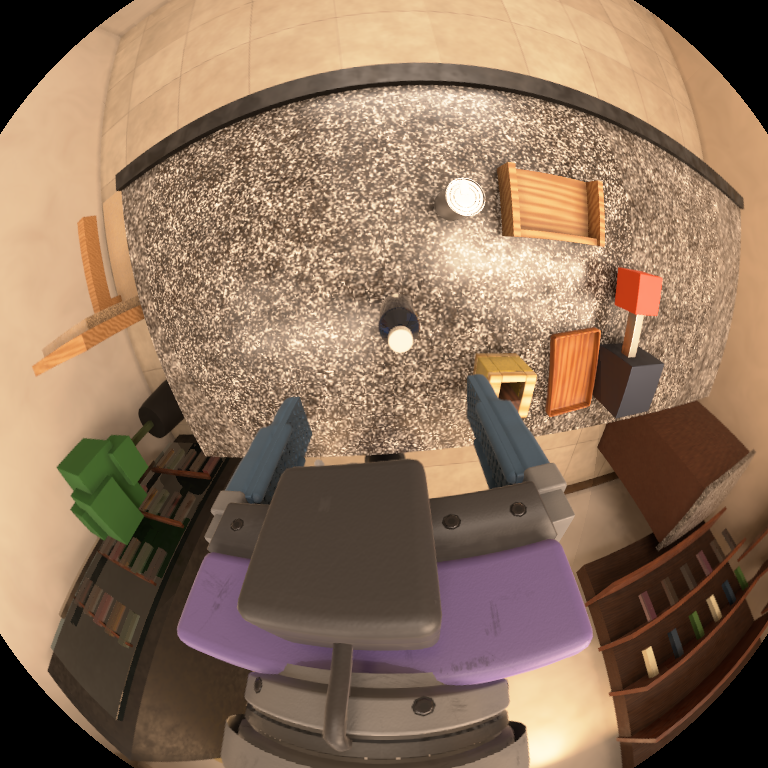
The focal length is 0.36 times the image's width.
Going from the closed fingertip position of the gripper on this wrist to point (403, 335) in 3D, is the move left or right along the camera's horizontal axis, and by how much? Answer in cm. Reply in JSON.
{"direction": "right", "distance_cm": 2.6}

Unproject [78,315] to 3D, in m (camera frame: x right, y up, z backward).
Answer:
(-1.946, 0.436, -0.933)

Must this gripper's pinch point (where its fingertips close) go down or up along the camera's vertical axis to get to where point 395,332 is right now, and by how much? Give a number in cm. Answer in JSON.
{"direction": "up", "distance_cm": 8.2}

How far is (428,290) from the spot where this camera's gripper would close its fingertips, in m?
0.407

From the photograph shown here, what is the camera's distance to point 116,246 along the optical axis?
681 mm

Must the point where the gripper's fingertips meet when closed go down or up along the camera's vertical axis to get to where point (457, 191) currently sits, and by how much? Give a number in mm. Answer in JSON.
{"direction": "up", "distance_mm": 295}

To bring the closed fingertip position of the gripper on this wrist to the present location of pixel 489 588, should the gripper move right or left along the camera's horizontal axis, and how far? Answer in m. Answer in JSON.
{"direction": "right", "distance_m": 0.021}

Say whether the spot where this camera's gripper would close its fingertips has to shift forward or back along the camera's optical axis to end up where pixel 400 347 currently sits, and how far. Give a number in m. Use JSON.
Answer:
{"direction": "forward", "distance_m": 0.216}

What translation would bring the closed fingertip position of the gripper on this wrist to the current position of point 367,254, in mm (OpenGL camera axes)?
(-31, 254, -317)

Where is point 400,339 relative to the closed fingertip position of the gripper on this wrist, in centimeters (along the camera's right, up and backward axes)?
(2.2, 7.3, -21.0)

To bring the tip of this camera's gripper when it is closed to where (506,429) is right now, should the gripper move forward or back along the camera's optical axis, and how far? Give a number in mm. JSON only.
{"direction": "back", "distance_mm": 56}

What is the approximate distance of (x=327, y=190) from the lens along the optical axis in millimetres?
412

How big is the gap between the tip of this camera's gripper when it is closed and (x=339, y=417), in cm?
51.3

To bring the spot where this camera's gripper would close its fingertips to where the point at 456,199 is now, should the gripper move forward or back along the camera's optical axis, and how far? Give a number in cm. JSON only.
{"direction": "forward", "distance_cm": 17.6}

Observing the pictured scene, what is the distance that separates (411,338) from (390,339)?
1.12 inches

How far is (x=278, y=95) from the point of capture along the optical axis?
0.937 ft

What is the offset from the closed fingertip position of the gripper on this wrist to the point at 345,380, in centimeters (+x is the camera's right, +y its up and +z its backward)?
(-8.5, 2.1, -44.8)

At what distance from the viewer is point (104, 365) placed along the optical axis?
3.892 feet

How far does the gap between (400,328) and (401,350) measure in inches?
1.20
